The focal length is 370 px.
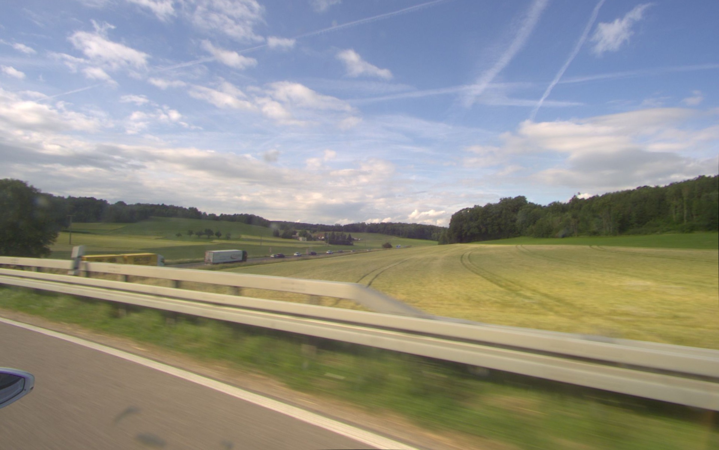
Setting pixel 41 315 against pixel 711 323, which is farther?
pixel 711 323

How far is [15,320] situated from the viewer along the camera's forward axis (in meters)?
6.17

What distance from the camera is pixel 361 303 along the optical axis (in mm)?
29179

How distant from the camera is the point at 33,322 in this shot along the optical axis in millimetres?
6133

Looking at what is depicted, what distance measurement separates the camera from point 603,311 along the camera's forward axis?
21.9 m

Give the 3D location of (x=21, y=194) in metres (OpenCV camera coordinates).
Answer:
(-37.14, -3.92, 40.33)

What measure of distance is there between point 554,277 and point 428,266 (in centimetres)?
2686

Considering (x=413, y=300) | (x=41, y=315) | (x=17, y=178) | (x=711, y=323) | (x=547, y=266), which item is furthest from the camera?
(x=547, y=266)

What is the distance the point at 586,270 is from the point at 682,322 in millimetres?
32803

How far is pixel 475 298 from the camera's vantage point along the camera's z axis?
29.1 meters

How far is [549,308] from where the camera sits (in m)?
24.0

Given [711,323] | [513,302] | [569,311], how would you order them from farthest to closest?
[513,302] > [569,311] > [711,323]

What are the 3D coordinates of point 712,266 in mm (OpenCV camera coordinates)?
(43173, 3997, 45011)

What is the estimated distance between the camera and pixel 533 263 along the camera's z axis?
2500 inches

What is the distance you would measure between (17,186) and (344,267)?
5058 cm

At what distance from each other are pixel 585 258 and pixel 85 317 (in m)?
76.1

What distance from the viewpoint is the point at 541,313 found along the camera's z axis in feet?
71.8

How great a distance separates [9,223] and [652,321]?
58.8m

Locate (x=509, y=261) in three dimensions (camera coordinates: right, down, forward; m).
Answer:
(28.79, 5.43, 70.86)

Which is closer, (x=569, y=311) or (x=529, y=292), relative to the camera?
(x=569, y=311)

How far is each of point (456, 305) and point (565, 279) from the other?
1899cm

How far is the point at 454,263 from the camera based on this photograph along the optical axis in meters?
71.9
